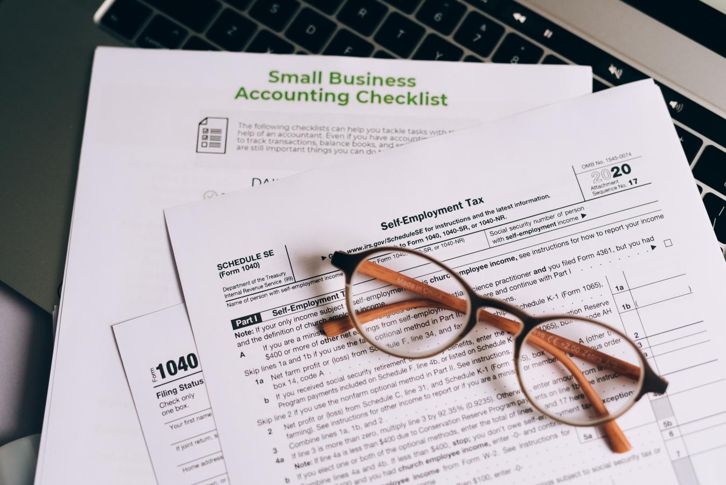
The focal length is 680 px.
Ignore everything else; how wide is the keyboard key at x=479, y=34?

15 millimeters

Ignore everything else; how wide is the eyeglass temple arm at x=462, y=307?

8 millimeters

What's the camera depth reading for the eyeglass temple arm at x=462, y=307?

265 millimeters

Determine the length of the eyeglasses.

137 millimeters

